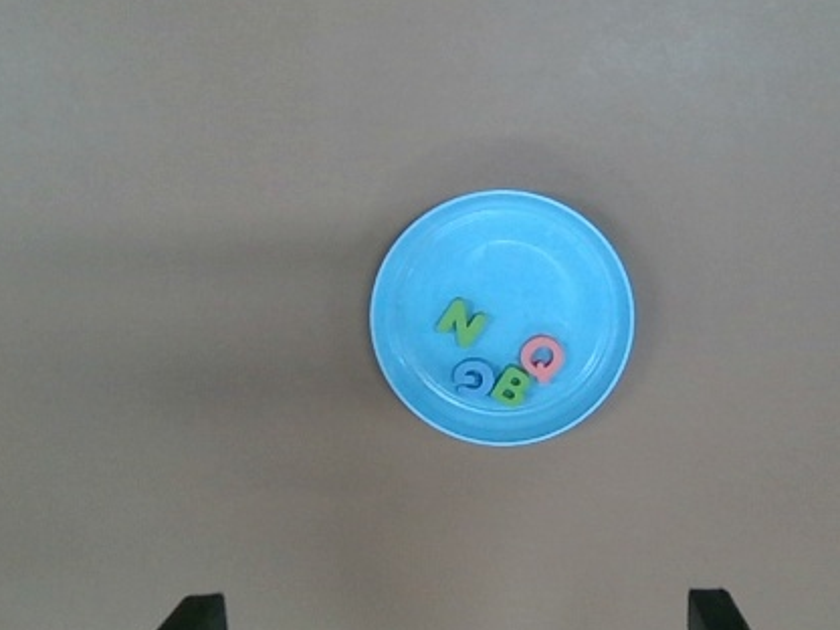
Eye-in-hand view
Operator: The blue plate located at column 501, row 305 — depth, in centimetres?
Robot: About 60.6 cm
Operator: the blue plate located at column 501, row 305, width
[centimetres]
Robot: About 19.8 cm
